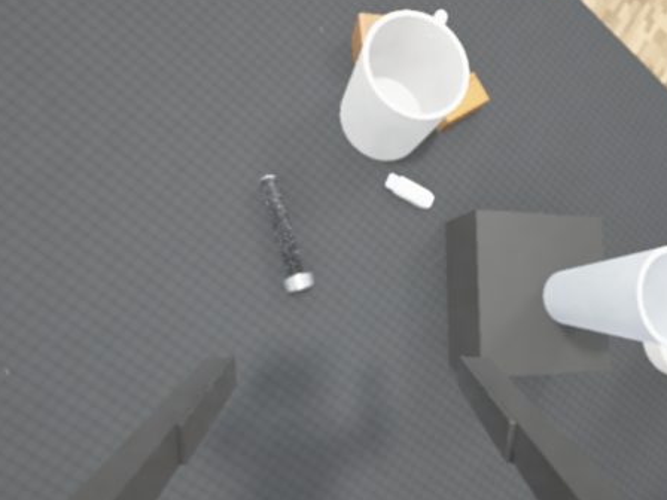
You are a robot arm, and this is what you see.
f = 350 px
Say the depth of the mug at (407, 79). Report lengths in cm. Number only. -> 34.5
Give the depth of the block at (466, 103) relative to the camera. Report lengths in cm. Number only. -> 34.7
How far is it from point (69, 246) over to point (562, 40)? Report lengths in cm. Number only. -> 54.1
Tell me the distance between the camera and the plug at (410, 191). Report lengths in cm. Number only. -> 33.6
